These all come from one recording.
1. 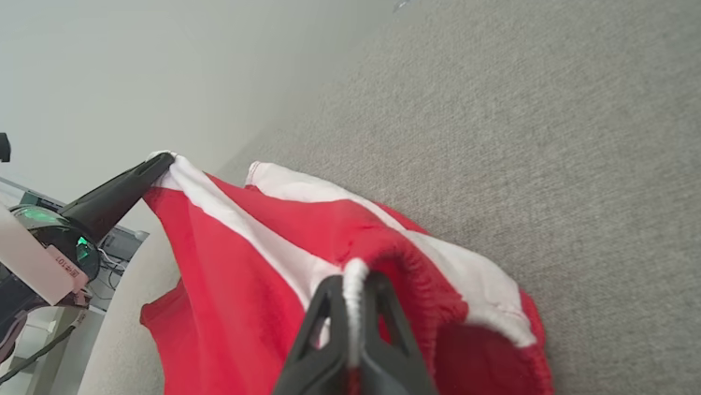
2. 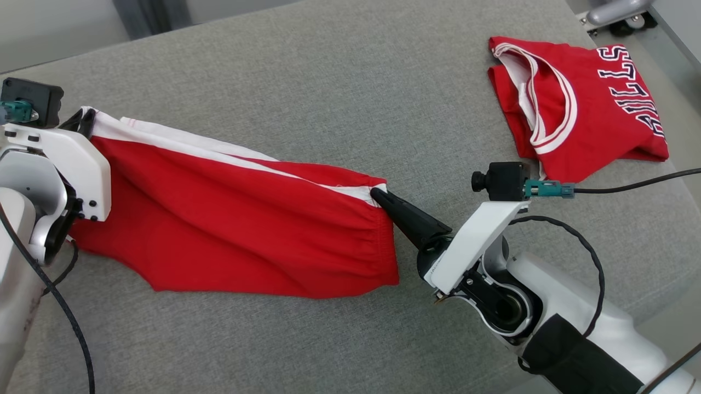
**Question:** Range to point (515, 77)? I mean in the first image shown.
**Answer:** Its depth is about 8 inches.

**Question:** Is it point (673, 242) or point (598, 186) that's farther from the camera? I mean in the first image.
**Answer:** Point (598, 186) is deeper.

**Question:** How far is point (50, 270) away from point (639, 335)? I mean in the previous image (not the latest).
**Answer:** Close to 12 inches.

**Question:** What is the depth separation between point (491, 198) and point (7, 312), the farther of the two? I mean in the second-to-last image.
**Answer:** I'd say 5 inches.

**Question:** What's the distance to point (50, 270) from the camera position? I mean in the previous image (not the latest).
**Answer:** Around 11 inches.

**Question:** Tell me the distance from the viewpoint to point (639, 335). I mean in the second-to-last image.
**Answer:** I'd estimate 5 inches.

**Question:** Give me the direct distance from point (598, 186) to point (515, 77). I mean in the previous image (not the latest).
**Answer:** About 3 inches apart.

